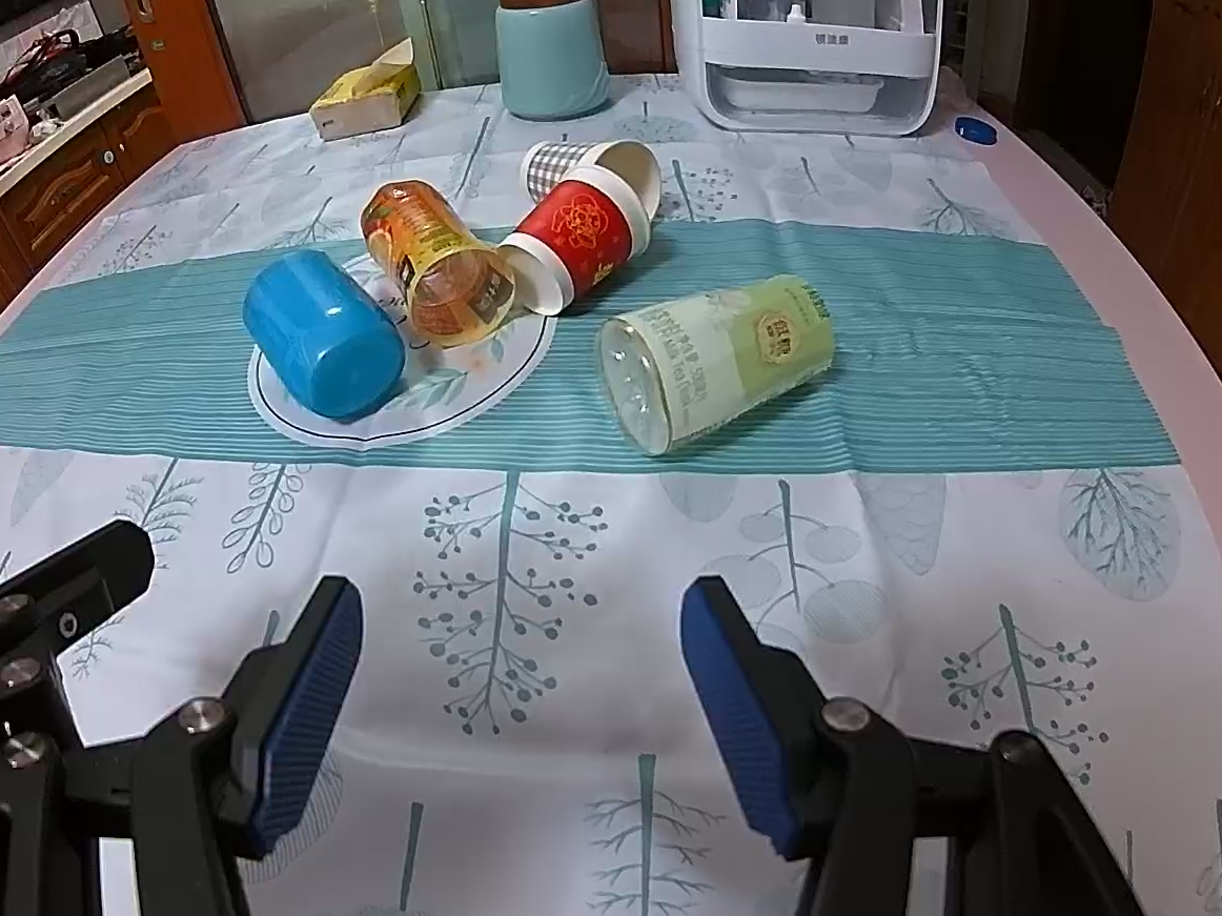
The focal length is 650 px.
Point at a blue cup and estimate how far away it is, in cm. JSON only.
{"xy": [328, 343], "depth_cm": 31.6}
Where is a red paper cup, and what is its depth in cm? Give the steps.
Pixel: (585, 228)
Endpoints: (543, 201), (600, 279)
Size in pixels = sqrt((600 - 543)^2 + (279 - 201)^2) = 97 px
Physical size ≈ 5.7 cm
Depth = focal length * physical size / size in pixels = 650 * 5.7 / 97 = 38.2 cm
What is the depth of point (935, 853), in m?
0.156
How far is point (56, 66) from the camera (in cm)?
126.9
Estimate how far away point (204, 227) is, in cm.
57.4
